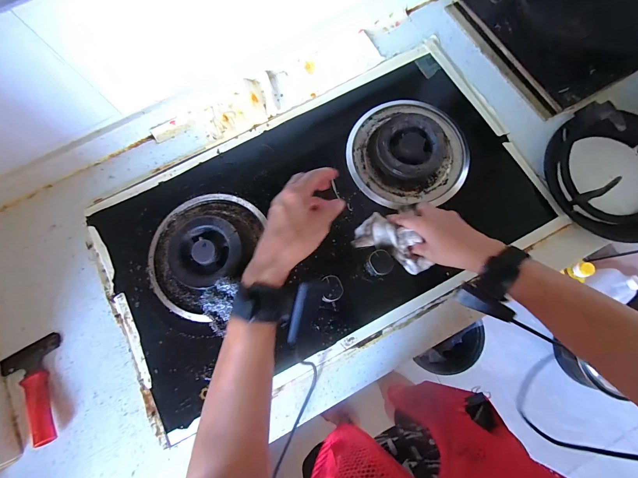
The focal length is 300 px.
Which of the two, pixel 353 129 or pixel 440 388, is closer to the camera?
pixel 440 388

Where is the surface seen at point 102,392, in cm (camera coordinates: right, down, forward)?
(-34.9, 24.8, 48.2)

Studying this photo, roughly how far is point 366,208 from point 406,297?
16.7cm

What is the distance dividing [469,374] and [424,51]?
1.13m

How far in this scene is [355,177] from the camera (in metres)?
0.54

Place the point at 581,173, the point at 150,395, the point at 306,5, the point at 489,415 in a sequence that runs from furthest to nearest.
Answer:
the point at 306,5 → the point at 581,173 → the point at 150,395 → the point at 489,415

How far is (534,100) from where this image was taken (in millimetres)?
571

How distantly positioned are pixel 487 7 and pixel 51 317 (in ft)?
3.32

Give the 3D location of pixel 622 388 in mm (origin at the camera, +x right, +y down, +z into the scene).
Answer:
(298, 147, 293)

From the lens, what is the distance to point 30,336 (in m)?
0.50

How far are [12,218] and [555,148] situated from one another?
0.96 meters

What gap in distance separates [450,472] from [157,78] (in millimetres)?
707

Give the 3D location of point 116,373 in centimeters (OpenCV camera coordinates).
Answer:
(-32.8, 21.8, 48.4)

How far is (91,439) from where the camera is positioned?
0.47 m

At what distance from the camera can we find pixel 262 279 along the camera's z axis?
292 millimetres

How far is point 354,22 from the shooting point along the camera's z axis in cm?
61.2

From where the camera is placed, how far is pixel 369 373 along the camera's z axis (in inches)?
18.93

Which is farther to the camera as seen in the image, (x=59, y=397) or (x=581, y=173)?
(x=581, y=173)

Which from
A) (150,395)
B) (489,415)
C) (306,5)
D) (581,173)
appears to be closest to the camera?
(489,415)

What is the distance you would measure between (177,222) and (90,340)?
0.24m

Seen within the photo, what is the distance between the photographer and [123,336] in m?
0.50

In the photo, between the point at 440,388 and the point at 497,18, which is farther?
the point at 497,18

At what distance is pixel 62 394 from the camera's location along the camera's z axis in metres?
0.47
